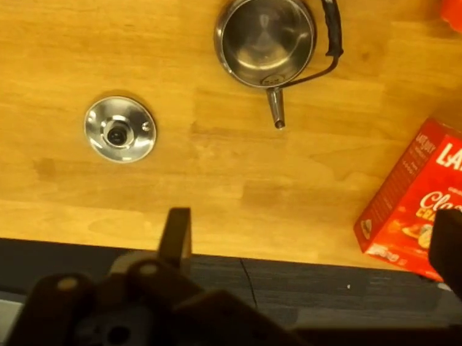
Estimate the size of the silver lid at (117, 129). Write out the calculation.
True span ≈ 9.3 cm
Endpoints: (84, 129), (155, 129)
Span in pixels = 155 − 84 = 71 px
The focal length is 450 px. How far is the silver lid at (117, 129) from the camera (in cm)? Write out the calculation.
Distance = focal length × true span ÷ span in pixels = 450 × 9.3 ÷ 71 = 58.9 cm
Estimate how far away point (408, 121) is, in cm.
59.4
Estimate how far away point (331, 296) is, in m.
1.727
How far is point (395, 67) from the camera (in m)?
0.560
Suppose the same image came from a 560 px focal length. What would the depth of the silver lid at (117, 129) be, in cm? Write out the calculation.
Distance = focal length × true span ÷ span in pixels = 560 × 9.3 ÷ 71 = 73.4 cm
